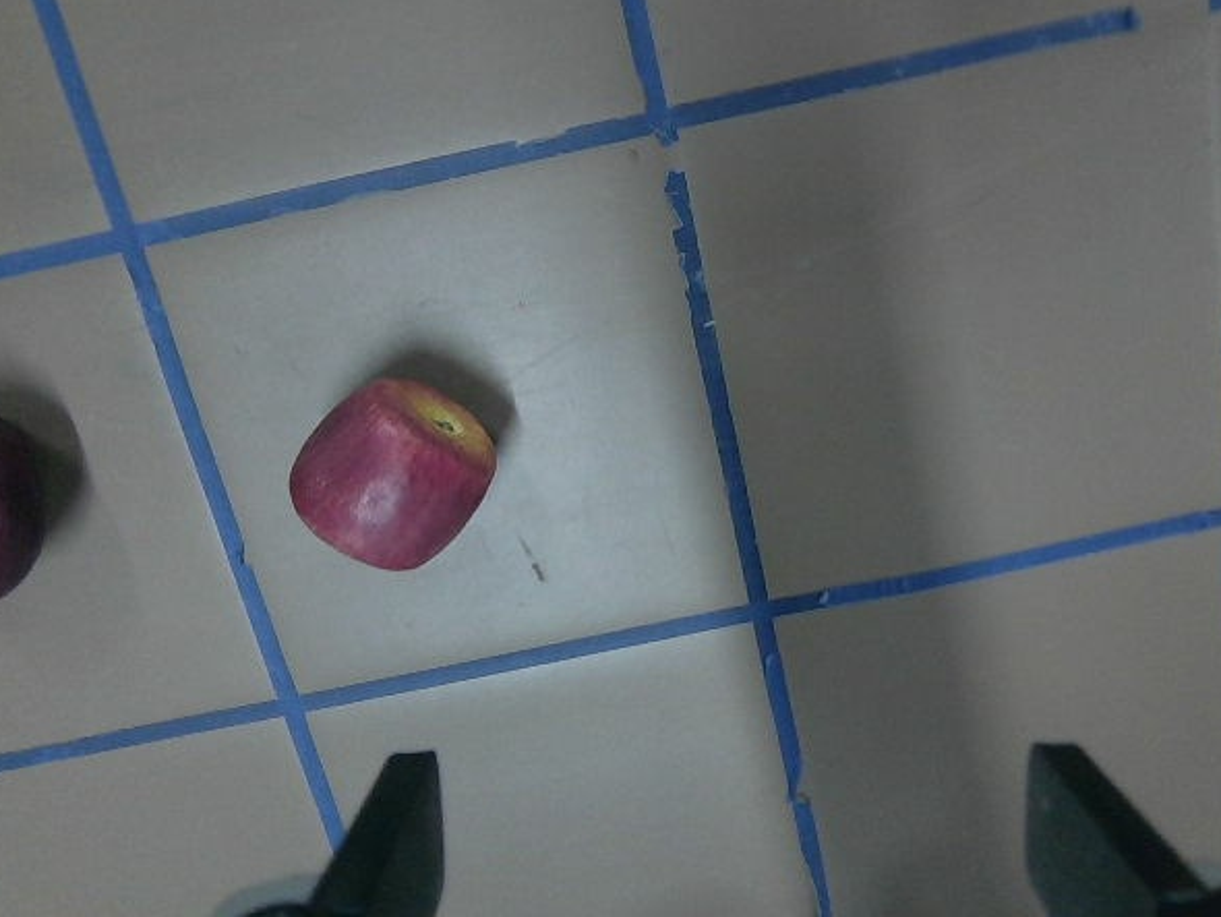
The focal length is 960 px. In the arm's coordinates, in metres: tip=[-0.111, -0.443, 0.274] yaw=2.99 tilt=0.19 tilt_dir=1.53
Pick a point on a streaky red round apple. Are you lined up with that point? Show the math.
Streaky red round apple: pixel (392, 472)
Going straight down, the gripper lands at: (666, 367)
Gap right in the image ≈ -0.115 m
Gap up in the image ≈ -0.032 m
Image right, in the arm's axes = (cos(yaw), sin(yaw)) = (cos(2.99), sin(2.99)) = (-0.989, 0.151)
Image up, in the arm's axes = (-sin(yaw), cos(yaw)) = (-0.151, -0.989)
Move = gap right · image right + gap up · image up = -0.115 · (-0.989, 0.151) + (-0.032) · (-0.151, -0.989) = (0.119, 0.014) m
Target = tip + move = (-0.111, -0.443) + (0.119, 0.014) = (0.008, -0.429) m
Length of the move = √(0.119² + 0.014²) = 0.120 m
Lined up (within 0.02 m)? 0.120 ≥ 0.02, so no
